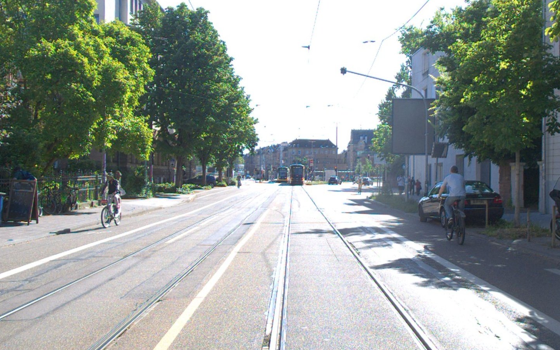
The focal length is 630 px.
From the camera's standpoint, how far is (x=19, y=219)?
69.0 ft

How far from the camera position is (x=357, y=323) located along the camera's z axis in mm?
6497

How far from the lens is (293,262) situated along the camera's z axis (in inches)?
440

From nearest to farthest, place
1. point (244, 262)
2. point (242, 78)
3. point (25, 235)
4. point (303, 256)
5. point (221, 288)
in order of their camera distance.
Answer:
1. point (221, 288)
2. point (244, 262)
3. point (303, 256)
4. point (25, 235)
5. point (242, 78)

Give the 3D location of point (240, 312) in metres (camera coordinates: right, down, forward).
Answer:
(-0.44, 1.47, 7.10)

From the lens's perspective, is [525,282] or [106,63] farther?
[106,63]

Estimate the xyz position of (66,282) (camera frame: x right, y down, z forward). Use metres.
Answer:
(-3.10, 1.49, 9.34)

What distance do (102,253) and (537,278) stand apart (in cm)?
830

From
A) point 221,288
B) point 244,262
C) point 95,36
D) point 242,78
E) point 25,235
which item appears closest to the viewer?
point 221,288

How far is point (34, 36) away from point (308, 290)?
21.6m

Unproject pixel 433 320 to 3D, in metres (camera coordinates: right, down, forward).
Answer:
(1.66, 1.50, 6.72)

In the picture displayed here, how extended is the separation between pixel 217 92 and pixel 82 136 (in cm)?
2704

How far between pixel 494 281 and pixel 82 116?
1937 cm

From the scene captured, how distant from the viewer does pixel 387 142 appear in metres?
43.1

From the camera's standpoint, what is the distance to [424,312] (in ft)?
23.3

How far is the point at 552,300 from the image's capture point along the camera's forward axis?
25.6ft

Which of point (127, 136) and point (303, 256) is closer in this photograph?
point (303, 256)

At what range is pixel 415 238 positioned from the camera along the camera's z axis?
15.3 metres

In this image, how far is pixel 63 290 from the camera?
8938mm

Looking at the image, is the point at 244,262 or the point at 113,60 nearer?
the point at 244,262

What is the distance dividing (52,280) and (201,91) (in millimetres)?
44209

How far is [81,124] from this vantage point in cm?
2479

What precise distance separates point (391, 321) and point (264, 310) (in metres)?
1.50
